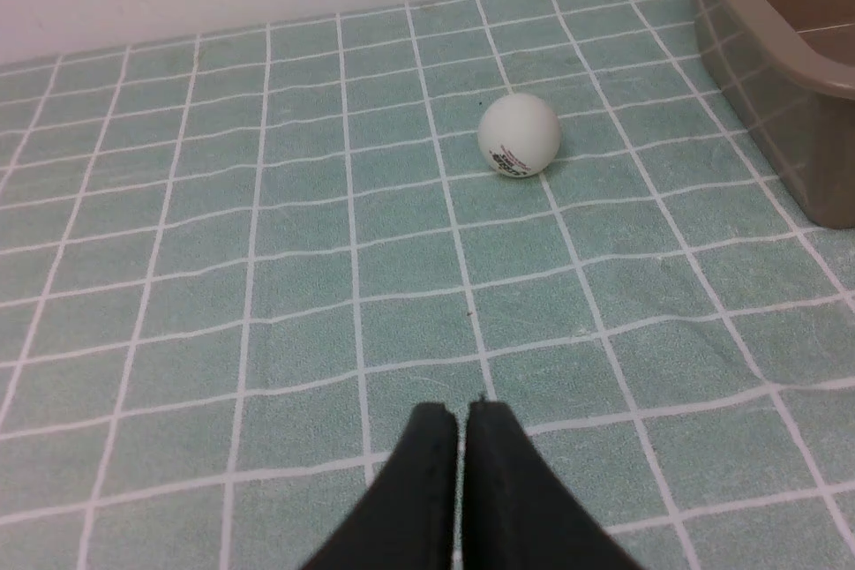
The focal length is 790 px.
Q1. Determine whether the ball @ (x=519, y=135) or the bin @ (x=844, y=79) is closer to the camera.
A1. bin

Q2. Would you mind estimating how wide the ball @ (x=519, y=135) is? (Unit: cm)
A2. 3.7

